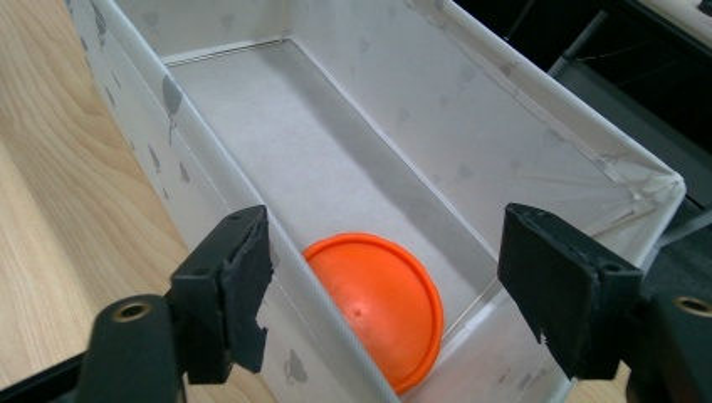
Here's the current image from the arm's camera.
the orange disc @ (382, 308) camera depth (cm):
33.5
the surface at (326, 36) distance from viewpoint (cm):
48.9
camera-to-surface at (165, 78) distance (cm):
18.1
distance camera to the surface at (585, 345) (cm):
7.0
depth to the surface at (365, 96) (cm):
48.1
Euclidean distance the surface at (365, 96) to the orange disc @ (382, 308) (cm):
27.9
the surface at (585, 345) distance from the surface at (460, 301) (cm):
32.2
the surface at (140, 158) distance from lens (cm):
34.2
